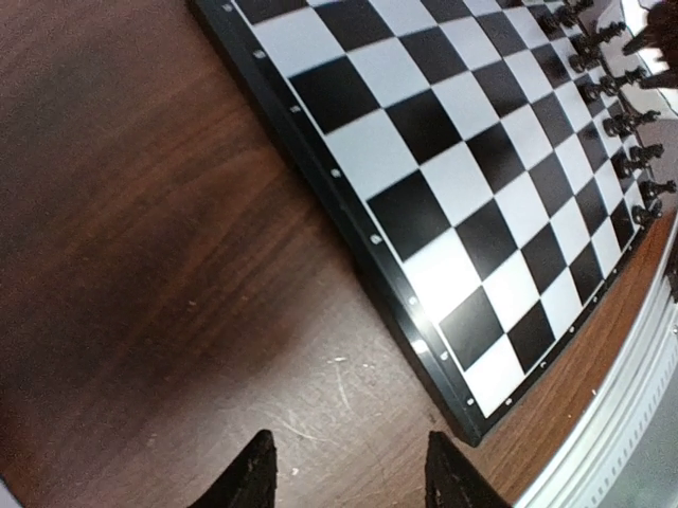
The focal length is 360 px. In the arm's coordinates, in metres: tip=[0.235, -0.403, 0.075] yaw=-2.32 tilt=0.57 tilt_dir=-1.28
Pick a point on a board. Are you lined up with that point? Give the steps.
Board: pixel (436, 122)
Spot straight below the gripper: (309, 390)
Gap right in the picture ≈ 0.056 m
Gap up in the picture ≈ 0.125 m
Picture right, in the arm's axes = (cos(yaw), sin(yaw)) = (cos(-2.32), sin(-2.32)) = (-0.681, -0.732)
Picture up, in the arm's axes = (-sin(yaw), cos(yaw)) = (0.732, -0.681)
Move = gap right · picture right + gap up · picture up = 0.056 · (-0.681, -0.732) + 0.125 · (0.732, -0.681) = (0.053, -0.126) m
Goal = tip + move = (0.235, -0.403) + (0.053, -0.126) = (0.288, -0.529) m
Length of the move = √(0.053² + (-0.126)²) = 0.137 m
Lined up (within 0.02 m)? 0.137 ≥ 0.02, so no
